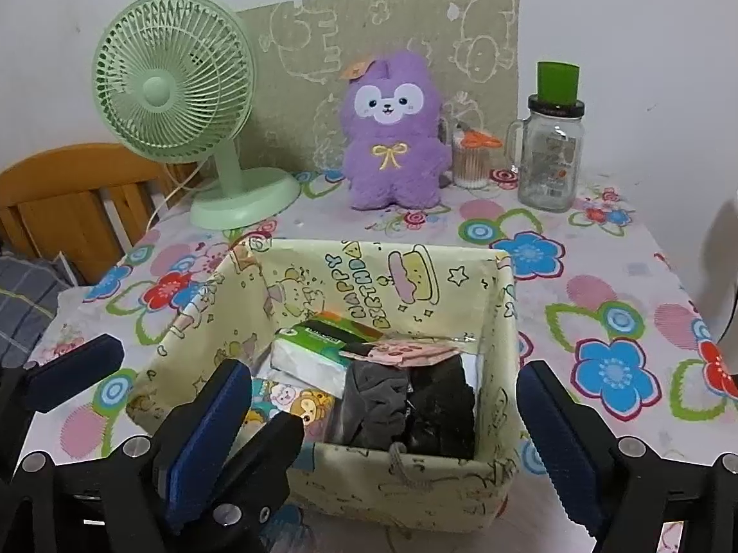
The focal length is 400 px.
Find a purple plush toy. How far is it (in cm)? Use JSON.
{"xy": [394, 160], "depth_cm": 47.8}
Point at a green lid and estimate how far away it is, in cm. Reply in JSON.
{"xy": [555, 79], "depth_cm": 39.1}
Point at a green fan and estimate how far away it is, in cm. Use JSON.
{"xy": [173, 65], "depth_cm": 34.4}
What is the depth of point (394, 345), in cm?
23.9
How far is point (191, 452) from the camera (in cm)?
7.0
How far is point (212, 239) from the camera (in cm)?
49.2
